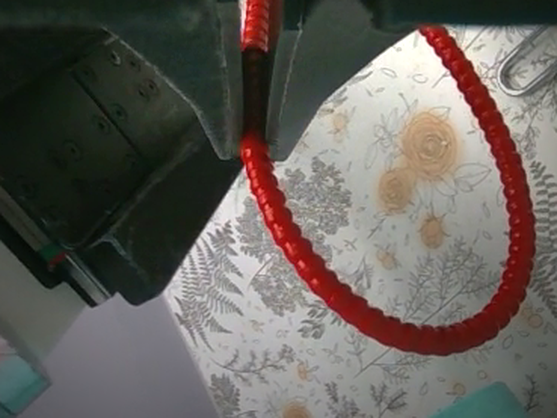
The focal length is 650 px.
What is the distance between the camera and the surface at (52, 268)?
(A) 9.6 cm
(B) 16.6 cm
B
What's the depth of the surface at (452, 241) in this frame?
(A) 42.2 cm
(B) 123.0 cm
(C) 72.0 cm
A
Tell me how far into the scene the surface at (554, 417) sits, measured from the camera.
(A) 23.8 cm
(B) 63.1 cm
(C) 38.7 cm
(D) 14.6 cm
C
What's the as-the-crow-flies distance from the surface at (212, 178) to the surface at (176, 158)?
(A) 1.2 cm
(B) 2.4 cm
A
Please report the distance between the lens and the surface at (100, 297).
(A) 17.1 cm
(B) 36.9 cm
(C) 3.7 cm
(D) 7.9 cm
A
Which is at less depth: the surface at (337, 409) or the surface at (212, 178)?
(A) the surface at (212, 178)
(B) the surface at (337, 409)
A
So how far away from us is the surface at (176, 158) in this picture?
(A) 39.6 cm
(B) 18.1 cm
B
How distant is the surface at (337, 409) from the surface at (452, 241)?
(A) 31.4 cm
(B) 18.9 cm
B
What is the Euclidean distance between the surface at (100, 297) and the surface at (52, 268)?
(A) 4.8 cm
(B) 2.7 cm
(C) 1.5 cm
C
